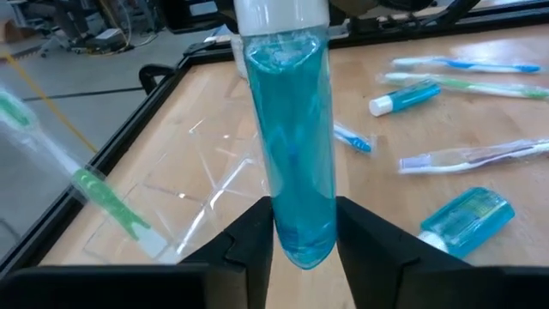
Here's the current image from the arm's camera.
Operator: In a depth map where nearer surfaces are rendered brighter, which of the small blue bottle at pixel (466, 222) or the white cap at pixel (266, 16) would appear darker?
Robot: the small blue bottle
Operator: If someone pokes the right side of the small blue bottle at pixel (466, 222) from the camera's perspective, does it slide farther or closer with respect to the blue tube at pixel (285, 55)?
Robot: closer
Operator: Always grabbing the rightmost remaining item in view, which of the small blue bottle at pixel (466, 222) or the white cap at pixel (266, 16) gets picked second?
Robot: the white cap
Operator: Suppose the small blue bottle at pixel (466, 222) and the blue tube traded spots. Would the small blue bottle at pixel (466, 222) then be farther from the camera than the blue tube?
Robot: no
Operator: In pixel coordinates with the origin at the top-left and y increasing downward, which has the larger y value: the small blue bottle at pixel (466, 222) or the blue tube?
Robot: the small blue bottle
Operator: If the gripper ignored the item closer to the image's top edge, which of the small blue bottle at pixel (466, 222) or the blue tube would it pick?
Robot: the small blue bottle
